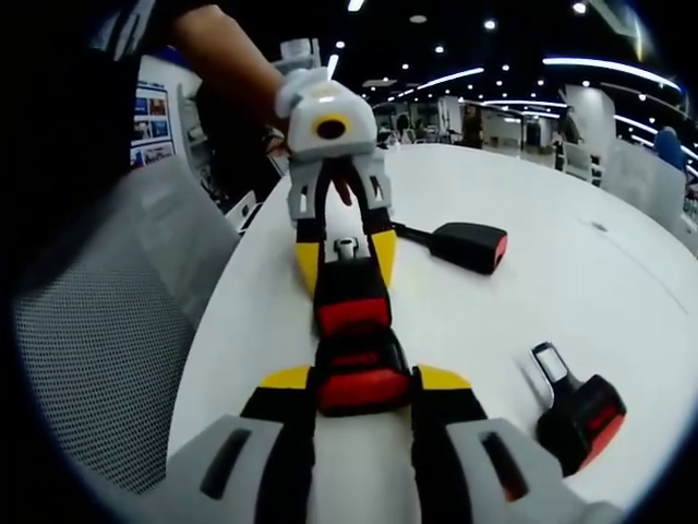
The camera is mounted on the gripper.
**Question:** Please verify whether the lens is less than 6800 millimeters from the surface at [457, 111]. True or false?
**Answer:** true

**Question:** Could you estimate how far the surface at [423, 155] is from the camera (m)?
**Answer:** Maybe 0.903 meters.

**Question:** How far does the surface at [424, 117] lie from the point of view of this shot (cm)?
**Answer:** Its depth is about 503.0 centimeters.

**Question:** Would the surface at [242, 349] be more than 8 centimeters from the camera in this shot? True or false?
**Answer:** true

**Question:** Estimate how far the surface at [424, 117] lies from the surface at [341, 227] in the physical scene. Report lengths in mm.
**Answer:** The distance is about 6448 millimeters.

